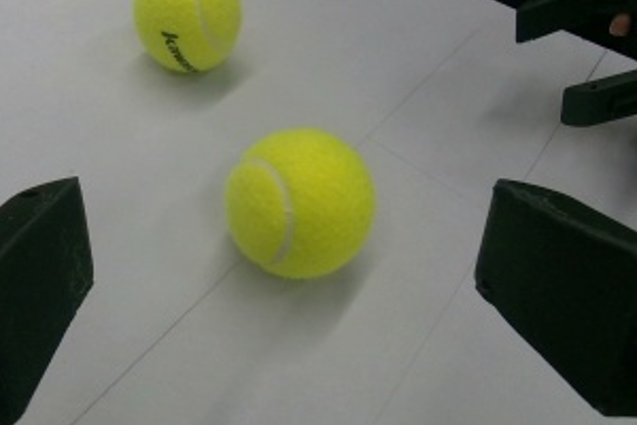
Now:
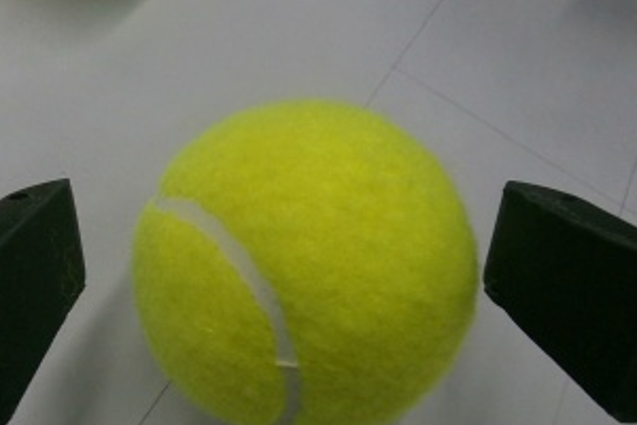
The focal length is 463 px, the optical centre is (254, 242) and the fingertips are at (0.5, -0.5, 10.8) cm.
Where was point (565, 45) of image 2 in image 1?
[480, 132]
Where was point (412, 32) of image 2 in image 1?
[382, 118]
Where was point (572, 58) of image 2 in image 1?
[483, 140]
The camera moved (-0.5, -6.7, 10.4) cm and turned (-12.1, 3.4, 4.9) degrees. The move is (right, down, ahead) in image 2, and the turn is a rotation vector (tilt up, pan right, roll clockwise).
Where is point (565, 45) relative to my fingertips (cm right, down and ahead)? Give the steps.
In image 1: (480, 132)
Lens distortion: small
With the camera's turn undone = (480, 132) rotated by (12.1, -3.4, -4.9) degrees = (448, 7)
Disparity in x = 448 - 565 = -117 px
Pixels from centre = 448 - 254 = 194 px
Depth = (focal length * move right - pixels from centre * move ahead) / disparity = (463 * (-0.5) - 194 * 10.4) / (-117) = (-231.5 - 2017.6) / (-117) = -2249.1 / (-117) = 19.2 cm
Right of the camera ≈ 13.1 cm
Down from the camera ≈ -8.3 cm
From the fingertips = (right, down, depth) - fingertips = (13.1, -8.3, 19.2) - (0.5, -0.5, 10.8) = (12.6, -7.8, 8.4) cm
Between the fingers? no
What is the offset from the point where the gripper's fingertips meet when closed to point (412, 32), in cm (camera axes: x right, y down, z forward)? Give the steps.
In image 1: (382, 118)
Lens distortion: small
With the camera's turn undone = (382, 118) rotated by (12.1, -3.4, -4.9) degrees = (346, -3)
Disparity in x = 346 - 412 = -66 px
Pixels from centre = 346 - 254 = 92 px
Depth = (focal length * move right - pixels from centre * move ahead) / disparity = (463 * (-0.5) - 92 * 10.4) / (-66) = (-231.5 - 956.8) / (-66) = -1188.3 / (-66) = 18.0 cm
Right of the camera = (x - centre x) * depth / focal length = (412 - 254) * 18.0 / 463 = 6.1 cm
Down from the camera = (y - centre y) * depth / focal length = (32 - 242) * 18.0 / 463 = -8.2 cm
From the fingertips = (right, down, depth) - fingertips = (6.1, -8.2, 18.0) - (0.5, -0.5, 10.8) = (5.6, -7.7, 7.2) cm
Between the fingers? no
